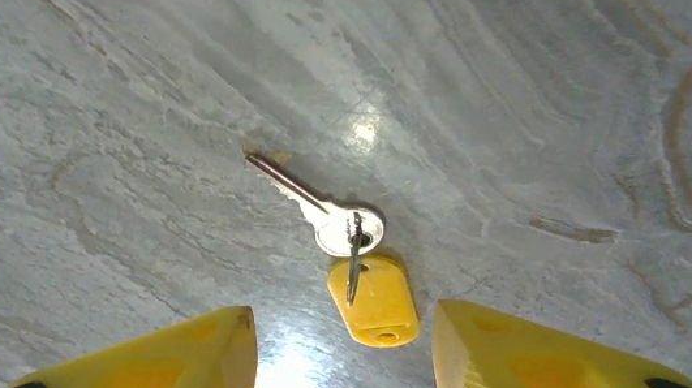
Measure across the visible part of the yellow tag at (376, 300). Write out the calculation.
Physical size: about 2.3 cm
Opposite edges: (340, 311), (411, 290)
Apparent size = sqrt((411 - 340)^2 + (311 - 290)^2) = 74 px
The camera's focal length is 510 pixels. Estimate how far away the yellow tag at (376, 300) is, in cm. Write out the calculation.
Distance from the camera = focal length * physical size / apparent size = 510 * 2.3 / 74 = 15.9 cm
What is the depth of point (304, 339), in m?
0.169
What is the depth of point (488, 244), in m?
0.135
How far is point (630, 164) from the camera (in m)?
0.115
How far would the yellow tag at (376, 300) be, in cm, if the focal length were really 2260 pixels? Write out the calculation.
Distance from the camera = focal length * physical size / apparent size = 2260 * 2.3 / 74 = 70.2 cm
